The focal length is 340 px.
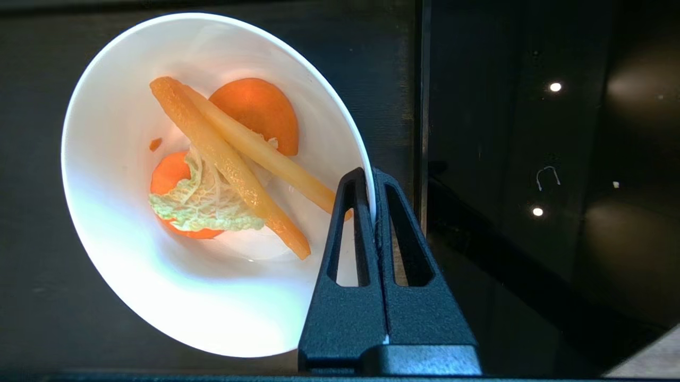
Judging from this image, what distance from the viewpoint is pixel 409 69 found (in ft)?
0.574

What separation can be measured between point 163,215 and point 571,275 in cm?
22.8

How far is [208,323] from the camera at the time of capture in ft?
0.455

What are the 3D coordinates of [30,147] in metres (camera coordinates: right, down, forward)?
(-0.182, -0.027, 0.197)

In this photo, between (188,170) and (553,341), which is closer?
(188,170)

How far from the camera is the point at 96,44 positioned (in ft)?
0.592

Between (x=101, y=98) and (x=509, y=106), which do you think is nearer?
(x=101, y=98)

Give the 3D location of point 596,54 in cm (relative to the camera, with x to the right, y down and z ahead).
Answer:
(13.4, -7.3, 17.5)

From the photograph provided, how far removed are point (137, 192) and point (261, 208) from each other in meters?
0.057

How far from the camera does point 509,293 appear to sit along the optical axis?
20.7 centimetres

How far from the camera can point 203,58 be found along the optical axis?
12.5 cm

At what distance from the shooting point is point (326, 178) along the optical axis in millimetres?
153

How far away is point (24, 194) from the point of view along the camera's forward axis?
0.205 m

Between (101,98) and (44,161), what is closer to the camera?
(101,98)

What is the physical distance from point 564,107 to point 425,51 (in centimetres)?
8.2

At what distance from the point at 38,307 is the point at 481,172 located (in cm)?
29.5

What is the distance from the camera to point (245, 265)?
0.164 m

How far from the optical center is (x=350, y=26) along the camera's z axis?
17.0 centimetres

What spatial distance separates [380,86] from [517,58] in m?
0.074

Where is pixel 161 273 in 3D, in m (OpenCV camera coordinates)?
(-0.077, 0.035, 0.145)

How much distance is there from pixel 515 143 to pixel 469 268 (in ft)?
0.254
